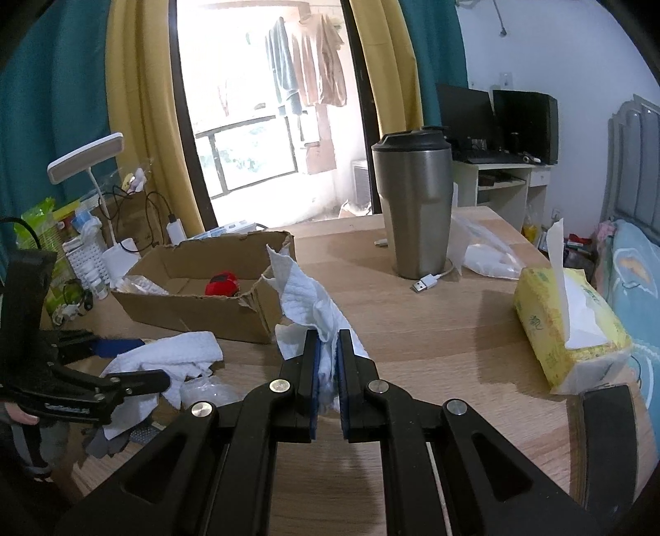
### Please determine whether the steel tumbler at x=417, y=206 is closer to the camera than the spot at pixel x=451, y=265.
Yes

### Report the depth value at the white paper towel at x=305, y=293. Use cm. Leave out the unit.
12.3

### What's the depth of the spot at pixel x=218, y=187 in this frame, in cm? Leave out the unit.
211.4

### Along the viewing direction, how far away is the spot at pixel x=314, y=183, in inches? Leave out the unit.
97.0

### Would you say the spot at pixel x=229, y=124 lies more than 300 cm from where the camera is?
No

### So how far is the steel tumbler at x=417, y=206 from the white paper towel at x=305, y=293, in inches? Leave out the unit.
6.7

